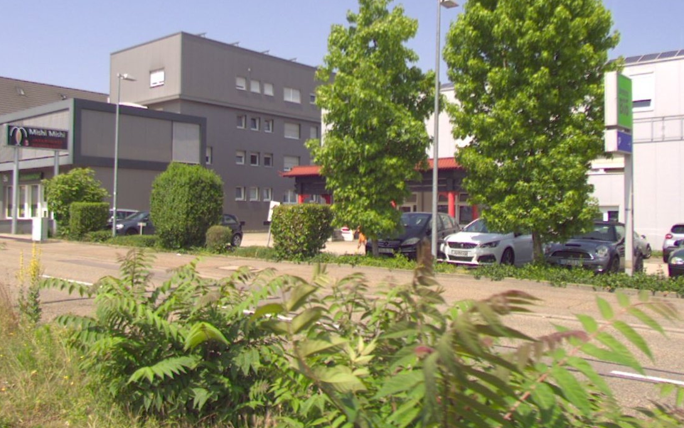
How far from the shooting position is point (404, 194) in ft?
54.4

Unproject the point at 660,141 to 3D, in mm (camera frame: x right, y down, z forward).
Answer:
(15057, -3369, 30459)

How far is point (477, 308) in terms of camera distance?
36.9ft

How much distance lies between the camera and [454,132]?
14.4 m

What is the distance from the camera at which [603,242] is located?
1508cm

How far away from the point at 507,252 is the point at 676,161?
1835 cm

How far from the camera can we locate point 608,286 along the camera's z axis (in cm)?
1279

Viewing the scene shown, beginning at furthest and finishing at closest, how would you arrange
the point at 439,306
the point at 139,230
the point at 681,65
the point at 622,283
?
the point at 681,65 > the point at 139,230 > the point at 622,283 > the point at 439,306

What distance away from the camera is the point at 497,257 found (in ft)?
51.8

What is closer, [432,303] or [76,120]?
[432,303]

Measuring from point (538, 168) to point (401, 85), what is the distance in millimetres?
4913

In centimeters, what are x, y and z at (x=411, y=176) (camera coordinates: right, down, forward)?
(177, -94, 1632)

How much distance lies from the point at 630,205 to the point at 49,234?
977 inches

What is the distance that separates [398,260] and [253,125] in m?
39.4

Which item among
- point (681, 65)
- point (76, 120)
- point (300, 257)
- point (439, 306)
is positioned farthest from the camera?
point (76, 120)

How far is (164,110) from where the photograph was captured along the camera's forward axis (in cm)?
4513

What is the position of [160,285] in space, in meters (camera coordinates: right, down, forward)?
(-3.92, 1.49, 13.33)

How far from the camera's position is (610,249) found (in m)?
14.6

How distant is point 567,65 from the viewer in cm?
1315

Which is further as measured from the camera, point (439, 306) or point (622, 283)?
point (622, 283)

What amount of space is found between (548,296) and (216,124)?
3768 centimetres

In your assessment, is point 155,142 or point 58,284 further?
point 155,142

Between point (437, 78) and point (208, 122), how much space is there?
32838 millimetres
